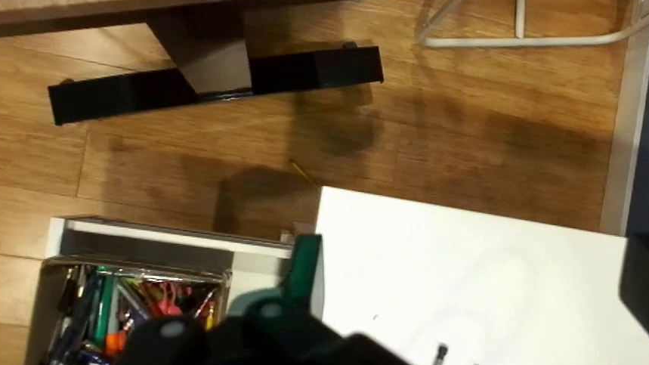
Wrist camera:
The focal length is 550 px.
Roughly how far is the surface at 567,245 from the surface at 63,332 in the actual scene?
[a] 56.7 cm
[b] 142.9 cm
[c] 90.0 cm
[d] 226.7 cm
[a]

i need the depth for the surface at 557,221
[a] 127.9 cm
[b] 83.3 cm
[a]

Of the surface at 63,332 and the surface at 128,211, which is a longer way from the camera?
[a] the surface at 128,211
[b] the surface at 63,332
[a]

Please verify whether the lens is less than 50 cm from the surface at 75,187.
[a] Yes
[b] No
[b]

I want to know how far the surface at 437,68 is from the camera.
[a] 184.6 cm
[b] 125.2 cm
[b]

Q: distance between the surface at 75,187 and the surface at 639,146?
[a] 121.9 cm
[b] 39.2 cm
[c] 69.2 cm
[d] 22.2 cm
[a]

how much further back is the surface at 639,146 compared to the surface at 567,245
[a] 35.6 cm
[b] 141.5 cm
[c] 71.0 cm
[c]

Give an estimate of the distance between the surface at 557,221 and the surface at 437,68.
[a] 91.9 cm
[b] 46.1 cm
[b]

